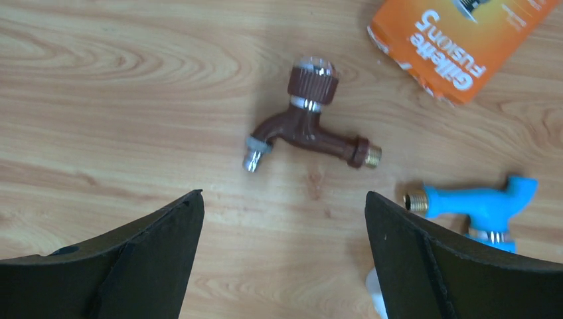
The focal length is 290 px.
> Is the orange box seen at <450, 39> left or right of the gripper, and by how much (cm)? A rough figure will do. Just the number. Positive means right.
13
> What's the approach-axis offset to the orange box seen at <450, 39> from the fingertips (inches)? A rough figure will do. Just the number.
5
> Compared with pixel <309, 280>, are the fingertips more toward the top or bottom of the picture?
top
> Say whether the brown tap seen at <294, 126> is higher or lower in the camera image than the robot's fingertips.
higher
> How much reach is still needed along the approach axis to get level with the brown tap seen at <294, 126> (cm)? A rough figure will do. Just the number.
8
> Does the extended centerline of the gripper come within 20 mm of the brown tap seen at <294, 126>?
no
